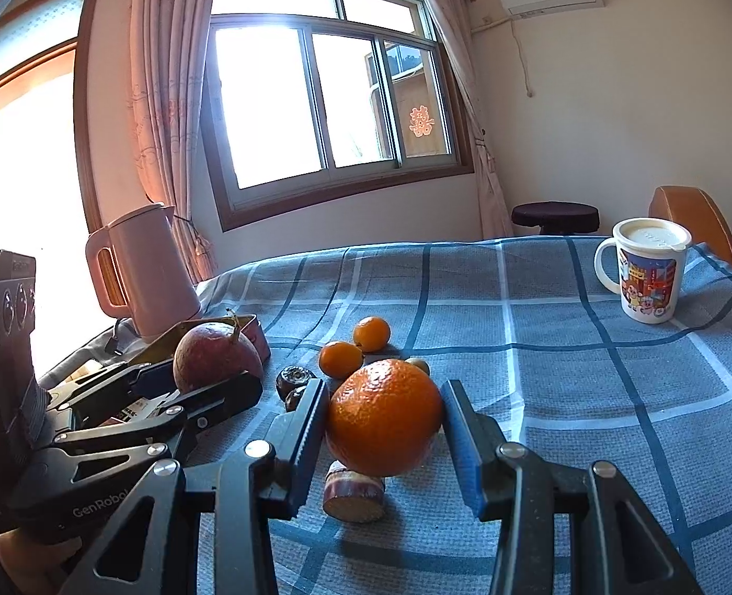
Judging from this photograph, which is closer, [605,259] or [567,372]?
[567,372]

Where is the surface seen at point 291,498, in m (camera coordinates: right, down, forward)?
(-0.019, 0.048, 0.065)

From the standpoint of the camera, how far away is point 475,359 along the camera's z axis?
28.2cm

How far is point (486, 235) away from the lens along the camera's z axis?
7.694 feet

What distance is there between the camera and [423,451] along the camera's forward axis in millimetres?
100

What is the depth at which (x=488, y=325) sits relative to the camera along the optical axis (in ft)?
1.09

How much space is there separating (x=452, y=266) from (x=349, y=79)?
168.0 centimetres

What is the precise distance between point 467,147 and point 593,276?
2.16m

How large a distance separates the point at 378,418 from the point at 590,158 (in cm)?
248.4

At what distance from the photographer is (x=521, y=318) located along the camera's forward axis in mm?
331

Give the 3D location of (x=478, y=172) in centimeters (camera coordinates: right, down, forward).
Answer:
(84.2, -95.2, 220.6)

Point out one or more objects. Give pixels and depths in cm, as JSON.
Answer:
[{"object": "pink kettle", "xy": [143, 273], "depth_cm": 45.9}, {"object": "white cartoon mug", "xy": [645, 273], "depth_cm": 23.4}]

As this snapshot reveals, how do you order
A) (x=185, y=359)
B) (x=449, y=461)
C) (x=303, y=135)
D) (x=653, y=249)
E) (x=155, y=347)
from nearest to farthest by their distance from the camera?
1. (x=185, y=359)
2. (x=449, y=461)
3. (x=653, y=249)
4. (x=155, y=347)
5. (x=303, y=135)

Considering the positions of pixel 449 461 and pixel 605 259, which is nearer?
pixel 449 461

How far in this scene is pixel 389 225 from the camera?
1795mm

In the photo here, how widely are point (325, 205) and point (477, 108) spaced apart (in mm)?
1501

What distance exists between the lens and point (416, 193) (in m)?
1.89

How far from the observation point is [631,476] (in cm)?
12.2
